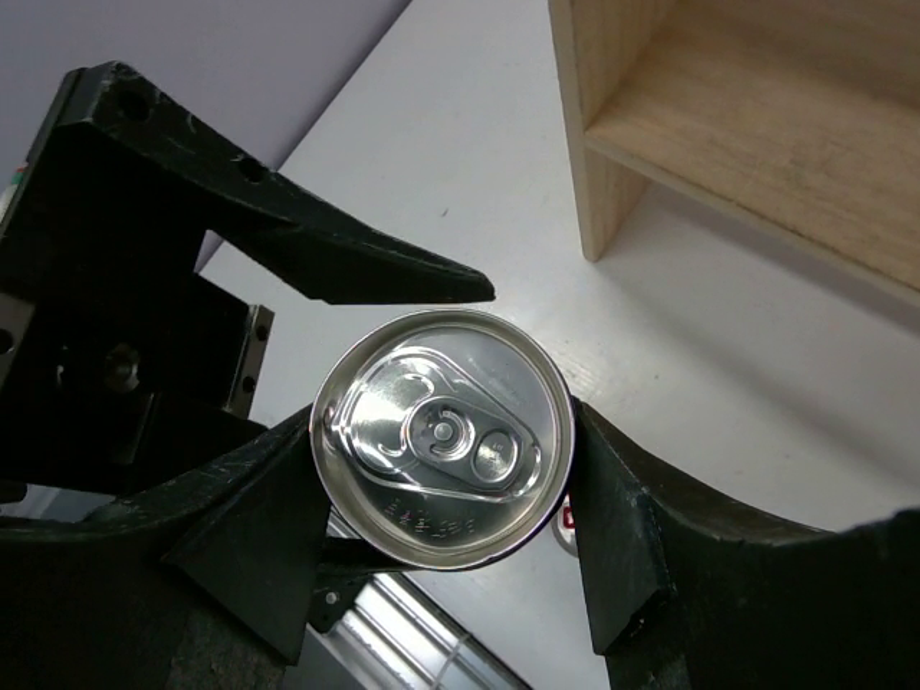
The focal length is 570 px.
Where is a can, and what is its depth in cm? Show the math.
Pixel: (442, 420)
Opposite edges: (341, 514), (552, 363)
Size in pixels = sqrt((552 - 341)^2 + (514 - 363)^2) = 259 px
Physical size: about 5.3 cm
Depth = focal length * physical size / size in pixels = 570 * 5.3 / 259 = 11.7 cm
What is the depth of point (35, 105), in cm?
45.3
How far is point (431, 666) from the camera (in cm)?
49.1
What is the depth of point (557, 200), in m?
0.58
